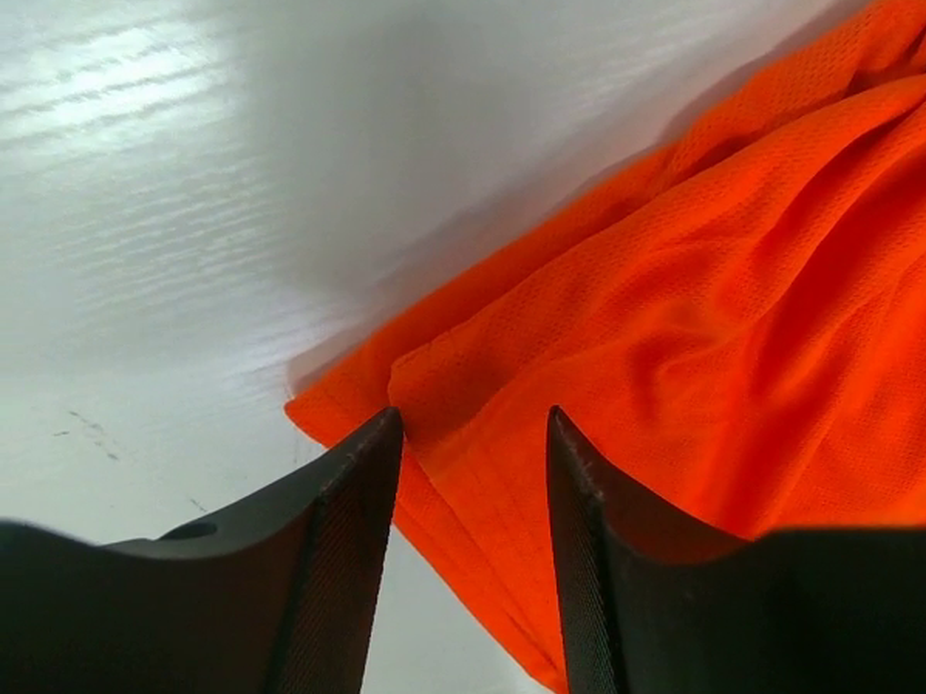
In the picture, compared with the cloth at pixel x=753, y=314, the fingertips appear lower.
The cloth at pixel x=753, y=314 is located 8.9 cm from the end effector's fingertips.
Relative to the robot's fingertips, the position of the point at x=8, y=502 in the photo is lower.
